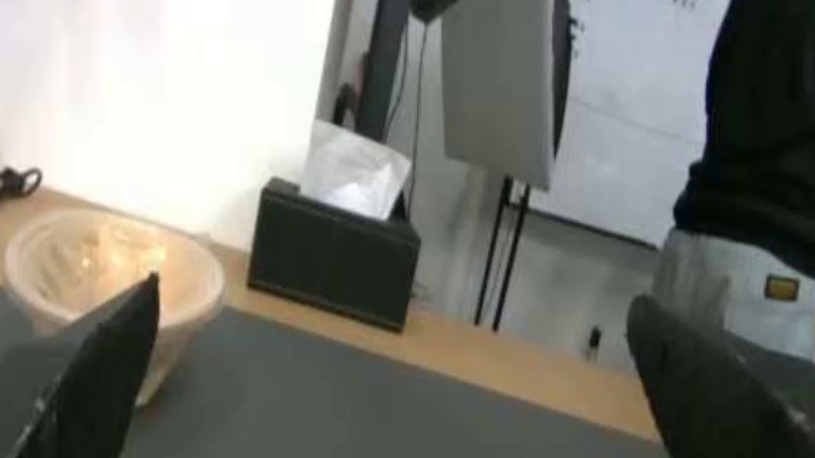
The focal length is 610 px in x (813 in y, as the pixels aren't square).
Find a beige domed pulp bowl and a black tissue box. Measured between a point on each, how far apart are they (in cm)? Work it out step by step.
Beige domed pulp bowl: at (71, 258), depth ≈ 47.5 cm
Black tissue box: at (327, 258), depth ≈ 71.6 cm
Gap in the image plane ≈ 19.6 cm
Depth gap = 71.6 - 47.5 = 24.1 cm
Distance = √(gap in the image plane² + depth gap²) = √(19.6² + 24.1²) = 31.1 cm
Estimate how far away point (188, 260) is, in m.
0.507
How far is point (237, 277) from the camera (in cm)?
74.9
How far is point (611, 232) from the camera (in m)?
2.681
